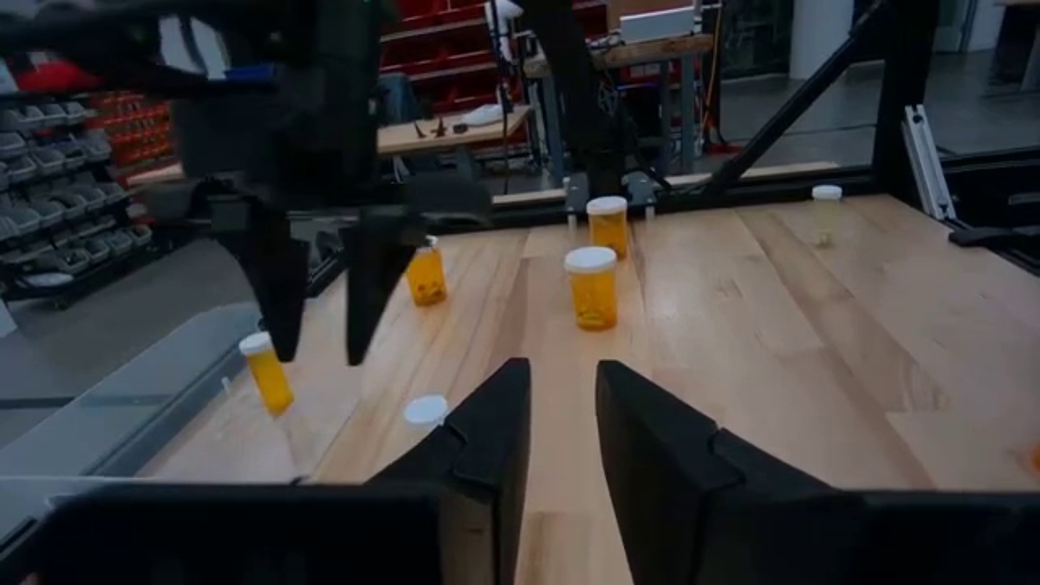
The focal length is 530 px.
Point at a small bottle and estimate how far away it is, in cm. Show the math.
Location: (590, 262)
Opposite edges: (591, 247), (591, 329)
Size in pixels = 329 − 247 = 82 px
Actual size ≈ 7.4 cm
Distance = focal length × actual size / size in pixels = 530 × 7.4 / 82 = 47.8 cm
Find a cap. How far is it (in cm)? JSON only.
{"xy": [824, 192], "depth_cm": 62.7}
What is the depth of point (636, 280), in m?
0.563
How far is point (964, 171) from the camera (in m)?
0.715
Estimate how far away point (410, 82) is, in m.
3.008
